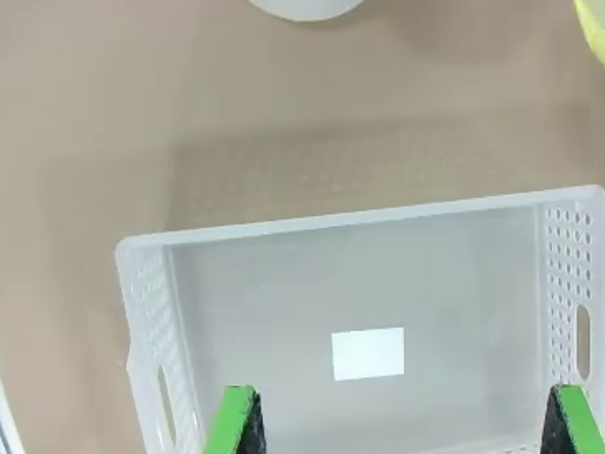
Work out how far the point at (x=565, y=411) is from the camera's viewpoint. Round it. Approximately 0.12 m.
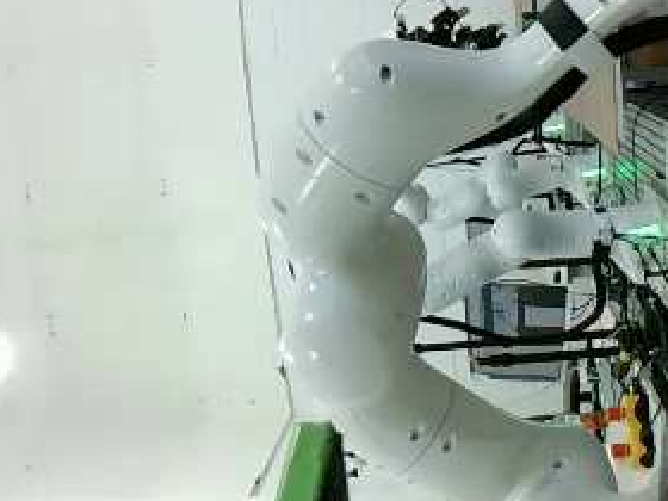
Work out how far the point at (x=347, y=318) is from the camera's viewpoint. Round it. Approximately 0.69 m.
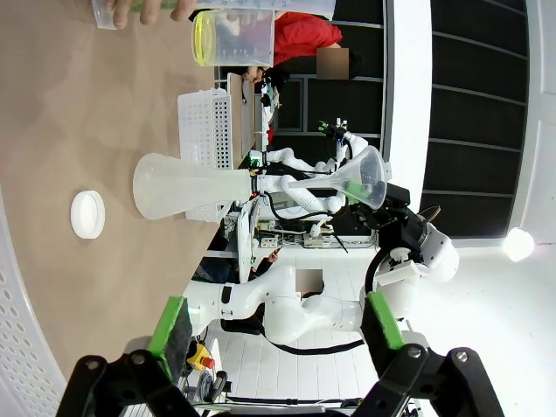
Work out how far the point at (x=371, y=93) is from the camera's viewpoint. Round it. Approximately 4.30 m.
